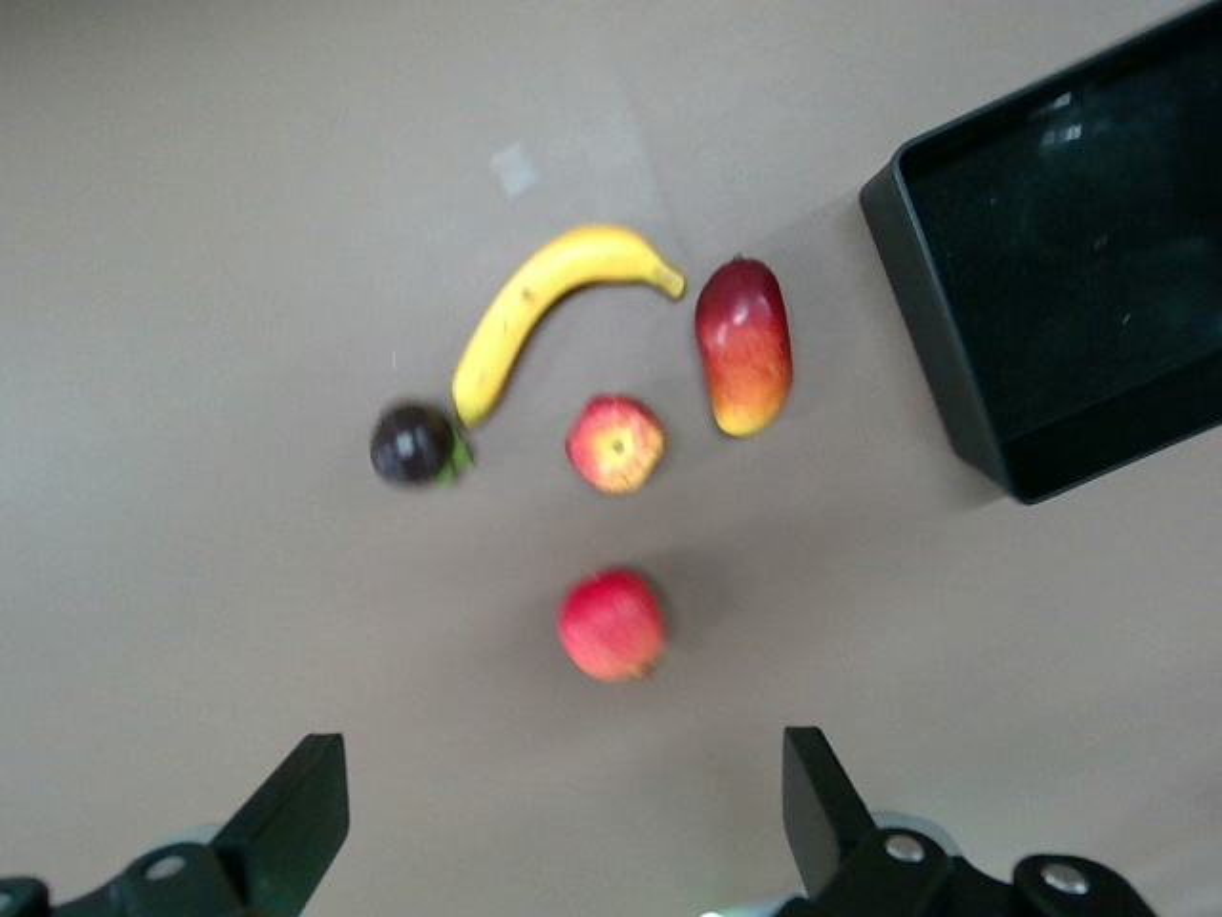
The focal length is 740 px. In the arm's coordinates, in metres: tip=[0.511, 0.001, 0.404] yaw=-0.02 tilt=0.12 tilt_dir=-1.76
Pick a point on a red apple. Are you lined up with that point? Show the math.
Red apple: at (617, 438)
Where the gripper would land: (611, 450)
Offset right in the picture ≈ 0.005 m
Offset up in the picture ≈ 0.008 m
Picture right, in the arm's axes = (cos(yaw), sin(yaw)) = (cos(-0.02), sin(-0.02)) = (1.000, -0.020)
Picture up, in the arm's axes = (-sin(yaw), cos(yaw)) = (0.020, 1.000)
Move = offset right × picture right + offset up × picture up = 0.005 × (1.000, -0.020) + 0.008 × (0.020, 1.000) = (0.005, 0.008) m
Goal = tip + move = (0.511, 0.001) + (0.005, 0.008) = (0.516, 0.009) m
Length of the move = √(0.005² + 0.008²) = 0.009 m
Lined up (within 0.02 m)? 0.009 < 0.02, so yes
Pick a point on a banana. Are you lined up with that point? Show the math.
Banana: at (596, 253)
Where the gripper would land: (611, 450)
Offset right in the picture ≈ -0.007 m
Offset up in the picture ≈ 0.133 m
Picture right, in the arm's axes = (cos(yaw), sin(yaw)) = (cos(-0.02), sin(-0.02)) = (1.000, -0.020)
Picture up, in the arm's axes = (-sin(yaw), cos(yaw)) = (0.020, 1.000)
Move = offset right × picture right + offset up × picture up = -0.007 × (1.000, -0.020) + 0.133 × (0.020, 1.000) = (-0.004, 0.133) m
Goal = tip + move = (0.511, 0.001) + (-0.004, 0.133) = (0.507, 0.134) m
Length of the move = √((-0.004)² + 0.133²) = 0.133 m
Lined up (within 0.02 m)? 0.133 ≥ 0.02, so no
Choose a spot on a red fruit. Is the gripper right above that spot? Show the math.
Red fruit: at (613, 629)
Where the gripper would land: (611, 450)
Offset right in the picture ≈ -0.001 m
Offset up in the picture ≈ -0.127 m
Picture right, in the arm's axes = (cos(yaw), sin(yaw)) = (cos(-0.02), sin(-0.02)) = (1.000, -0.020)
Picture up, in the arm's axes = (-sin(yaw), cos(yaw)) = (0.020, 1.000)
Move = offset right × picture right + offset up × picture up = -0.001 × (1.000, -0.020) + (-0.127) × (0.020, 1.000) = (-0.004, -0.127) m
Goal = tip + move = (0.511, 0.001) + (-0.004, -0.127) = (0.507, -0.126) m
Length of the move = √((-0.004)² + (-0.127)²) = 0.127 m
Lined up (within 0.02 m)? 0.127 ≥ 0.02, so no
